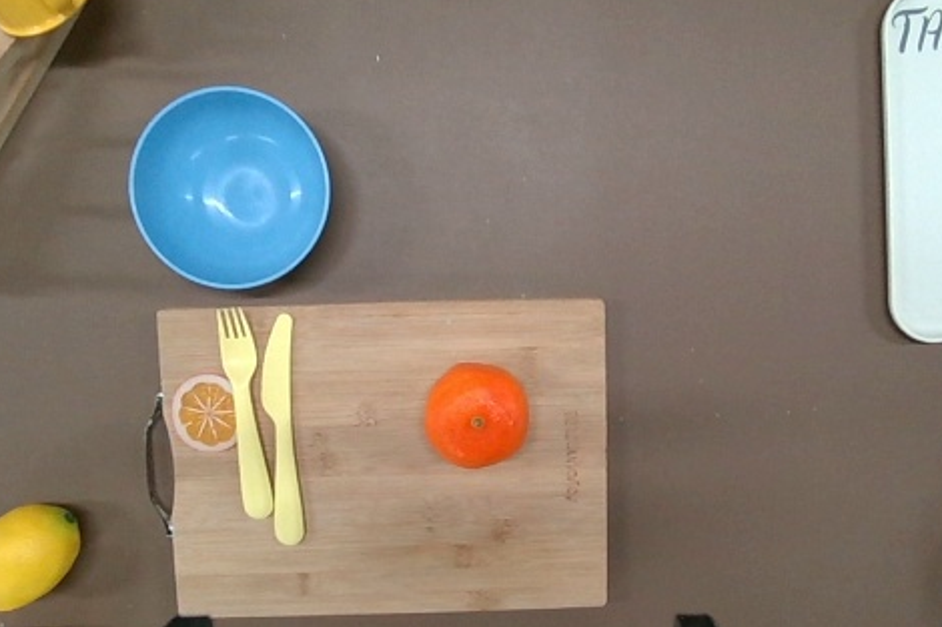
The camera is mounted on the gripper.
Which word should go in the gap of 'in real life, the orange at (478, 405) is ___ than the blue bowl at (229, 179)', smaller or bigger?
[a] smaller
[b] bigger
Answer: a
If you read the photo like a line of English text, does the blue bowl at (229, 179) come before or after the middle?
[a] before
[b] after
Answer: a
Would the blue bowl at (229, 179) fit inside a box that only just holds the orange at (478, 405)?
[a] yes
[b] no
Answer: b
